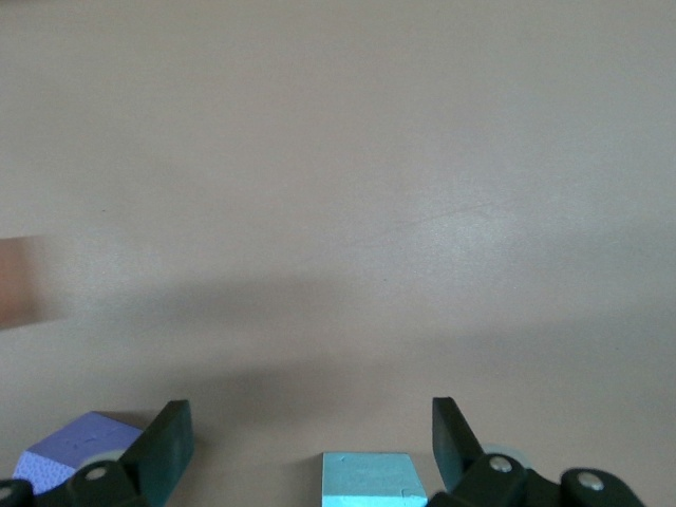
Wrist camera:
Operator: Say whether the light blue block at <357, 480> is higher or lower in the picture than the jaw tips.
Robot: Lower.
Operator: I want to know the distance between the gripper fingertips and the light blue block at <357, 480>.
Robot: 12.8 centimeters.
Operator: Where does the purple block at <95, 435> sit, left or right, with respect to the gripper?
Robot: Left.
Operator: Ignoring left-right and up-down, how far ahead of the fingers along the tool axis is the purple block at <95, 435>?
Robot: 9.9 centimeters.
